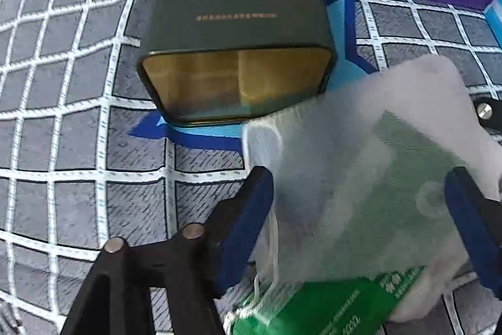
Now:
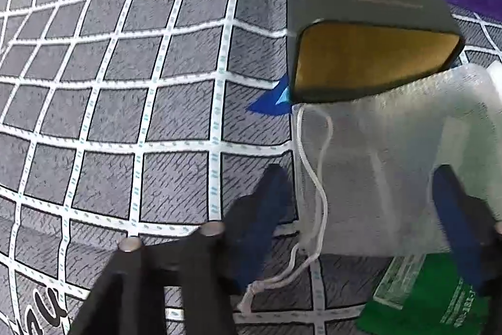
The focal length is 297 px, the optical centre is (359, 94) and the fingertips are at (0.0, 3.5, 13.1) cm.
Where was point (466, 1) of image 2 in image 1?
out of view
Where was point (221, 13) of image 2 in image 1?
[113, 31]
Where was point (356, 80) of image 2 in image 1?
[225, 103]
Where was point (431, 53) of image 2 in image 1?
[299, 70]
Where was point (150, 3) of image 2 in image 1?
[62, 24]
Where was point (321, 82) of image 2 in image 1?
[187, 109]
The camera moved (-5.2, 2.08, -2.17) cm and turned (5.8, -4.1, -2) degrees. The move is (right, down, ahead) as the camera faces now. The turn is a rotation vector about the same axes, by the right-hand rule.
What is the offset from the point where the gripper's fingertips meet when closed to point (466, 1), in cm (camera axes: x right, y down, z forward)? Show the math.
In image 1: out of view, so can't triangulate
Depth ~ 25.2 cm
Right of the camera ~ 9.9 cm
Down from the camera ~ -8.5 cm
From the fingertips = (right, down, depth) - fingertips = (9.9, -8.5, 25.2) - (0.0, 3.5, 13.1) = (9.9, -12.0, 12.1) cm
Would closing now pinch that exact spot? no
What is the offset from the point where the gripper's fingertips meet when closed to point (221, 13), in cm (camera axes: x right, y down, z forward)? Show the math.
In image 1: (113, 31)
Lens distortion: too large to triangulate
Depth ~ 16.8 cm
Right of the camera ~ -8.7 cm
Down from the camera ~ -5.1 cm
From the fingertips = (right, down, depth) - fingertips = (-8.7, -5.1, 16.8) - (0.0, 3.5, 13.1) = (-8.7, -8.6, 3.7) cm
Would closing now pinch that exact spot? no
